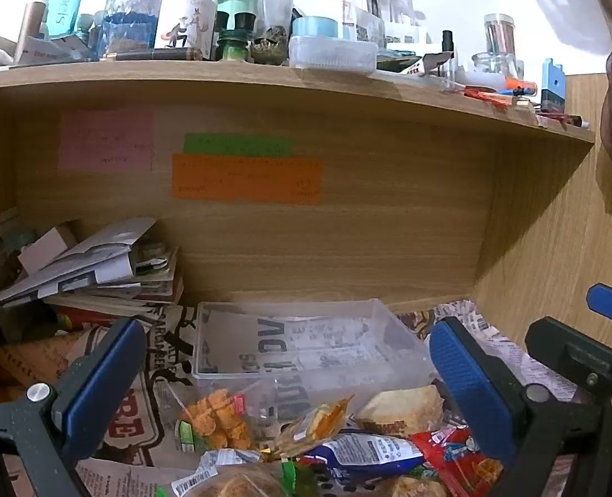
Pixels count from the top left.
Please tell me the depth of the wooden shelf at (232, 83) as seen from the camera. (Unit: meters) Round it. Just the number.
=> 0.23
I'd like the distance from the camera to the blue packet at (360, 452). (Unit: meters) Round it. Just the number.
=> 0.23
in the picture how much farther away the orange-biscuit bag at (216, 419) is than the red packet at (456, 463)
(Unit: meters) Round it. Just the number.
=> 0.06
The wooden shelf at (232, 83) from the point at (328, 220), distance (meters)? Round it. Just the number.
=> 0.29
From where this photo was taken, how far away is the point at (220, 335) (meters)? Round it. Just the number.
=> 0.46
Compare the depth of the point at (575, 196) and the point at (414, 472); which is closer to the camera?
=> point at (414, 472)
